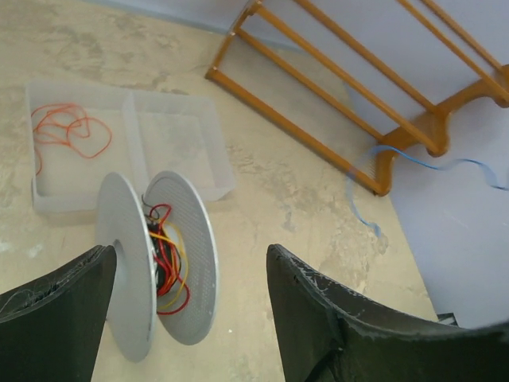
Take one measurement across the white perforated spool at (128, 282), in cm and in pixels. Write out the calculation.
Real size: about 18.6 cm
Endpoints: (113, 172), (140, 360)
Size in the image = sqrt((140 - 113)^2 + (360 - 172)^2) = 190 px
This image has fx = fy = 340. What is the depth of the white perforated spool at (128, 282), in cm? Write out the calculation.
Distance from the camera = focal length * real size / size in the image = 340 * 18.6 / 190 = 33.3 cm
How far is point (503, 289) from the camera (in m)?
0.69
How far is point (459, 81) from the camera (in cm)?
72.2
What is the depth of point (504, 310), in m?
0.69
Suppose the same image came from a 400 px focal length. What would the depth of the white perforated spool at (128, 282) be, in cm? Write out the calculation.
Distance from the camera = focal length * real size / size in the image = 400 * 18.6 / 190 = 39.2 cm
